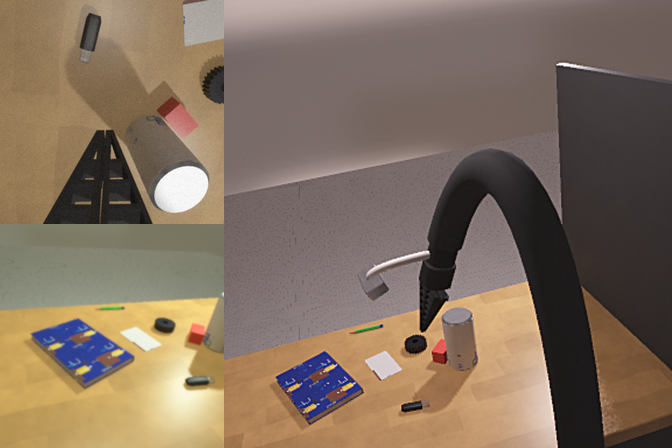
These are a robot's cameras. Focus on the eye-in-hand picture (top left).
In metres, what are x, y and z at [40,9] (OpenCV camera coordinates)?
(-0.079, -0.113, 0.268)

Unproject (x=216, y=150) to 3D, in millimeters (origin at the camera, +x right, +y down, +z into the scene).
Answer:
(172, 64, 388)

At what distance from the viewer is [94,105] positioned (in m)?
0.322

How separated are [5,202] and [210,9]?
38.7cm

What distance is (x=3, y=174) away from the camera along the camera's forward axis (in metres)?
0.338

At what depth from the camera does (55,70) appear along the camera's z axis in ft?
0.972

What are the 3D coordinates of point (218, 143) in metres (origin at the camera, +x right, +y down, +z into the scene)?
(0.172, 0.051, 0.382)

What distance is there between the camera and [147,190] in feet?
0.808

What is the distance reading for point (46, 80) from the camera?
11.77 inches

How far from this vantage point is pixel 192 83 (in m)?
0.334

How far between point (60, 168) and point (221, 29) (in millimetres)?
292

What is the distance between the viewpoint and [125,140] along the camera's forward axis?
1.126ft

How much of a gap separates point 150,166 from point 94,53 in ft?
0.494

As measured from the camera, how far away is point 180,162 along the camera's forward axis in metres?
0.232

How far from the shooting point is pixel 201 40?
0.311 metres

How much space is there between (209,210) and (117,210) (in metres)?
0.409
